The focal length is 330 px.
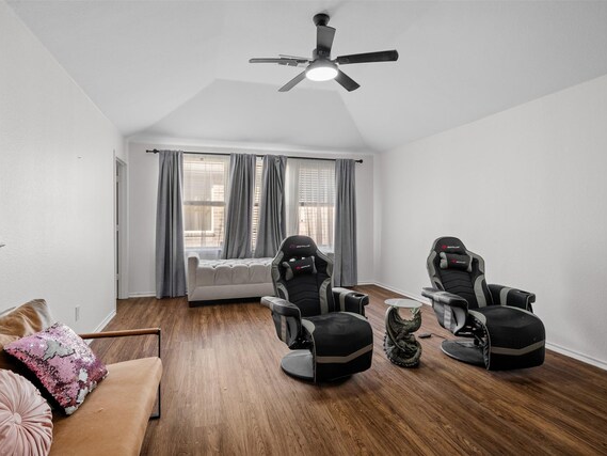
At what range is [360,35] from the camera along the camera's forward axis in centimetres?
326

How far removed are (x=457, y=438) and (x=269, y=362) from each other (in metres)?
1.55

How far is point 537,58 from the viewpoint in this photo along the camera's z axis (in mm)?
3037

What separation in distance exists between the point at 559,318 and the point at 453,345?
102 cm

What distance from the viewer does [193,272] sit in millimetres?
4739

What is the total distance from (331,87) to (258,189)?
6.93 feet

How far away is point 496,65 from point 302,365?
10.9 ft

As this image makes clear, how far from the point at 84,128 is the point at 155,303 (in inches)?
107

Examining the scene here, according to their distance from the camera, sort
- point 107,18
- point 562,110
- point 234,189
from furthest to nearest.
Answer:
point 234,189 > point 562,110 > point 107,18

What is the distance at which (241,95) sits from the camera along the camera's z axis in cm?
451

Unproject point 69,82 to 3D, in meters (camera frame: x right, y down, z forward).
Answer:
(-1.96, -1.22, 2.72)

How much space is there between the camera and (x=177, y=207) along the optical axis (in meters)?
5.22

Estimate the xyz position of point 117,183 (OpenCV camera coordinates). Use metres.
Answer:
(-2.78, -0.67, 4.89)

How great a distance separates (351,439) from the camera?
195 cm

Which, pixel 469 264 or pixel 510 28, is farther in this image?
pixel 469 264

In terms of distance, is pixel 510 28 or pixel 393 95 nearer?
pixel 510 28

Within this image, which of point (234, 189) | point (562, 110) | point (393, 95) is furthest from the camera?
point (234, 189)

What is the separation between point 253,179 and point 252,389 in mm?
3744

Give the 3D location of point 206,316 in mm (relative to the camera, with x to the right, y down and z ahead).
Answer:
(-1272, 1155, 4319)

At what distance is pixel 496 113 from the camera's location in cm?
397

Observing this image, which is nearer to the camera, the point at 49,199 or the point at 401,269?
the point at 49,199

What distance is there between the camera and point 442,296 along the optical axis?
3.04 m

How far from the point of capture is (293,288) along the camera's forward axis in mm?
3030
